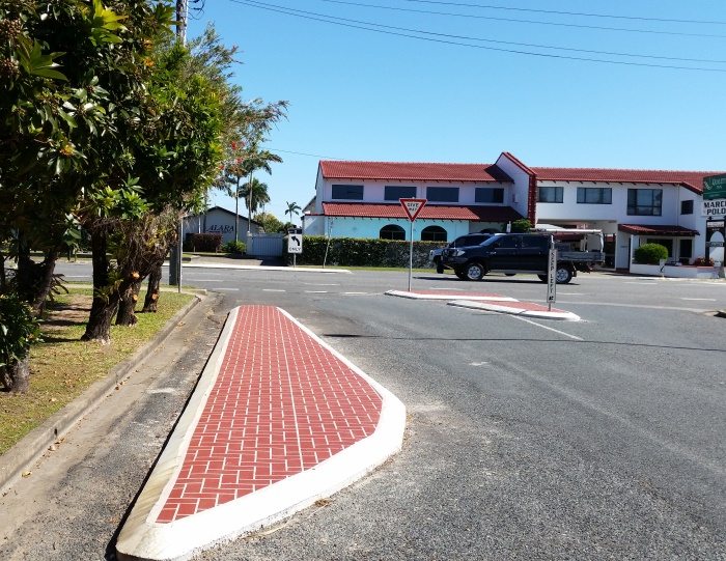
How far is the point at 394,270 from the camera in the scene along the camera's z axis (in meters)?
42.1

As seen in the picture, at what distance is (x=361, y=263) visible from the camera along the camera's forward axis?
4600 cm

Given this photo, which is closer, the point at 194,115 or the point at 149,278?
the point at 194,115

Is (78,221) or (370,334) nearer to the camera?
(78,221)

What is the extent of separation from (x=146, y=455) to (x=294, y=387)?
8.33 ft

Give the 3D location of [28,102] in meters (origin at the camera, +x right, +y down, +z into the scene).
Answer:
(-1.97, -1.05, 4.55)

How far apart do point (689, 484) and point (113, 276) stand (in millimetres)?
8185

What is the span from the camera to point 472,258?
103ft

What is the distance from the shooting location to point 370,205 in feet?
173

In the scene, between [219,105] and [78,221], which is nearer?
[78,221]

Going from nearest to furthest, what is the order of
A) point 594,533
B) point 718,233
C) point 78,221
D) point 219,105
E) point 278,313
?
point 594,533, point 78,221, point 219,105, point 278,313, point 718,233

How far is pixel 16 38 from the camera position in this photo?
438cm

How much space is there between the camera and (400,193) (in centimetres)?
5344

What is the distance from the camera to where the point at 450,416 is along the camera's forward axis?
303 inches

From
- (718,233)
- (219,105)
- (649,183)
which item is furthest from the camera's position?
(649,183)

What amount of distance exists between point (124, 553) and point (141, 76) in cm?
391

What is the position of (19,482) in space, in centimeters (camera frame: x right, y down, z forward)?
(-251, 147, 563)

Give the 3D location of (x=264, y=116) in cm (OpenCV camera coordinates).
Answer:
(-237, -395, 1864)

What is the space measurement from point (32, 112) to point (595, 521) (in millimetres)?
4246

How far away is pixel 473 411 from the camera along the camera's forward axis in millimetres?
7930

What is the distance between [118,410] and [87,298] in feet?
36.1

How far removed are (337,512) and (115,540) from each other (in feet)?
4.46

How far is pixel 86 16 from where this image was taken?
17.2ft
